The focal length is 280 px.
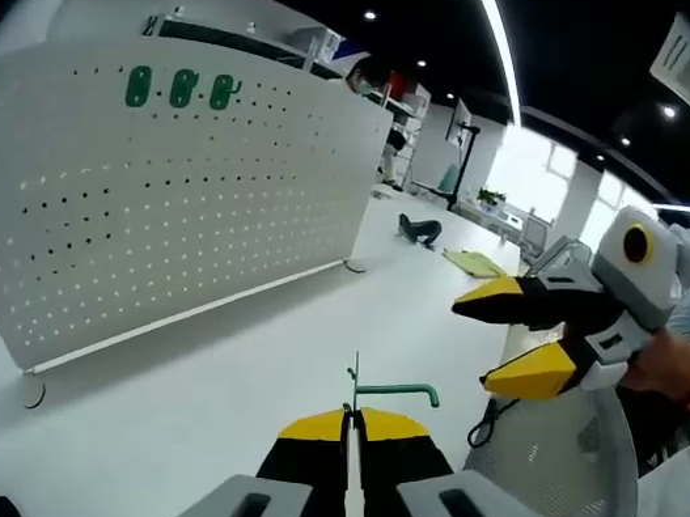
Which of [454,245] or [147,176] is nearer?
[147,176]

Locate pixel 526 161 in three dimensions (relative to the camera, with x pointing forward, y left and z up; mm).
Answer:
(4433, -3612, 2016)

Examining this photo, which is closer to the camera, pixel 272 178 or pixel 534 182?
pixel 272 178

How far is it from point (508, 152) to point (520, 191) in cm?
83.3

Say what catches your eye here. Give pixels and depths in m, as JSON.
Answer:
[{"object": "white pegboard", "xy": [169, 208], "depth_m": 0.279}, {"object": "white table", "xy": [221, 405], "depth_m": 0.258}]

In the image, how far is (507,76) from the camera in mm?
2445

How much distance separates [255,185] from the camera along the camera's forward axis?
0.372 meters

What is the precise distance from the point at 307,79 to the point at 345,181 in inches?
9.01

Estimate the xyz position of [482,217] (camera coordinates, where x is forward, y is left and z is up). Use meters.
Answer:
(3.162, -1.723, 0.536)

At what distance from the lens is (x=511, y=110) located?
4136 mm

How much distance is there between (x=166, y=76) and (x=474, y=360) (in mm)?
622

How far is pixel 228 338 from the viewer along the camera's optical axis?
35.5cm

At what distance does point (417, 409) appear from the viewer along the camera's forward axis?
324mm

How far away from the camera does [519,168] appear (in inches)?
179.07

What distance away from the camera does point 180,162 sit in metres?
0.265

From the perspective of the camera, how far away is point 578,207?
3943 mm

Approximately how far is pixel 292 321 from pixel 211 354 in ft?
0.479

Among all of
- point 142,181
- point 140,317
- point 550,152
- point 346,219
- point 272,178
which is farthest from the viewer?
point 550,152
